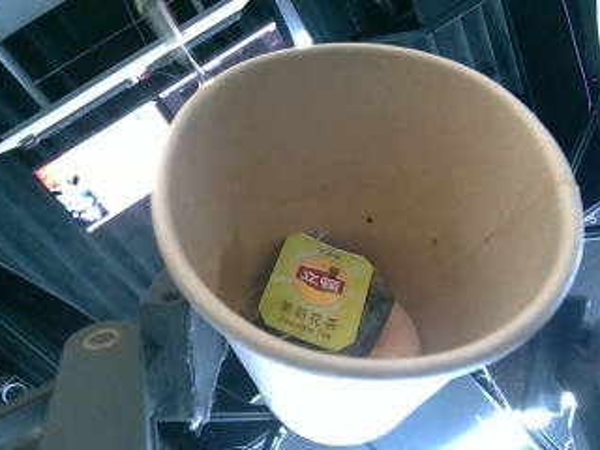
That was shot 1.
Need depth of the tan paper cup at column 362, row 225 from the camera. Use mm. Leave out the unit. 141
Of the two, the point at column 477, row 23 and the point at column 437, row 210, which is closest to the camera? point at column 437, row 210
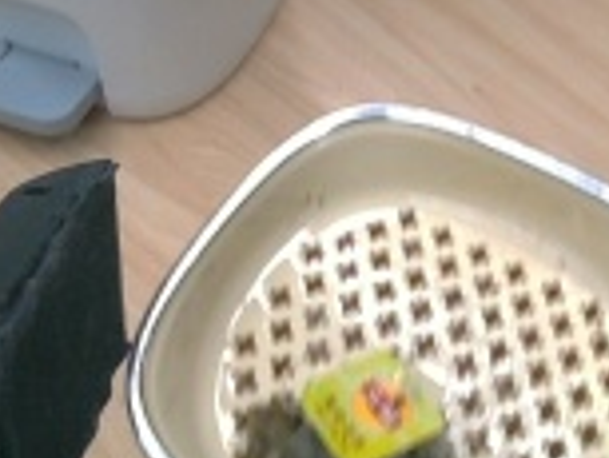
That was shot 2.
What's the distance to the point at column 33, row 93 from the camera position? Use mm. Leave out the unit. 399
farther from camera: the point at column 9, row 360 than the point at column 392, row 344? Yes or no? no
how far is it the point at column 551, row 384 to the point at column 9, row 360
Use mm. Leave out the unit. 205
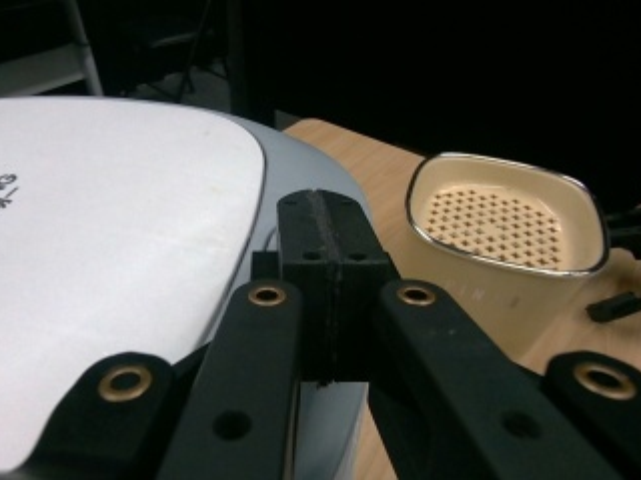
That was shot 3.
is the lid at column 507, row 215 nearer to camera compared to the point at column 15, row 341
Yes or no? no
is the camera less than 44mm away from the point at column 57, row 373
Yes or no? no
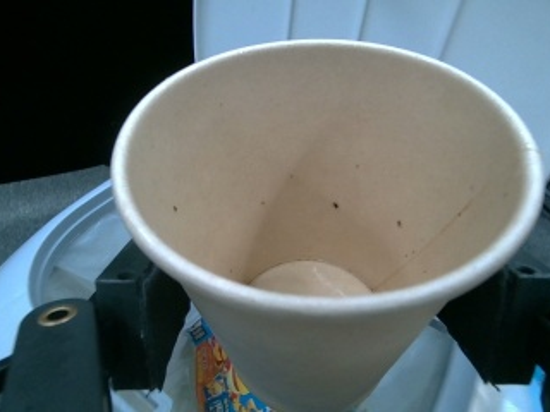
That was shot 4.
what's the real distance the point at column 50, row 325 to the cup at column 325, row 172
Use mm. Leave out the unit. 87
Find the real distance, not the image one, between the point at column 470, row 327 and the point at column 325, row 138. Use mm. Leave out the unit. 62
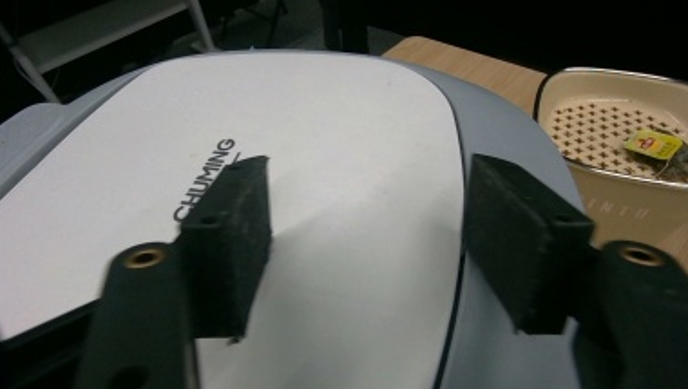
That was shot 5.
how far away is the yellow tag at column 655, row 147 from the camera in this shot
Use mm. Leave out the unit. 311
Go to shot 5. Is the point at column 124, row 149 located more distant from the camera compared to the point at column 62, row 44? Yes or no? no
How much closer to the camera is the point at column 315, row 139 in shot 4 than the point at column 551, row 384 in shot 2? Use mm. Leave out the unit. 137
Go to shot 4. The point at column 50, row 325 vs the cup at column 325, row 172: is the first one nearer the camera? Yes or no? yes
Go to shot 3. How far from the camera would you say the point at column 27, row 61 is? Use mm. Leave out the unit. 1700
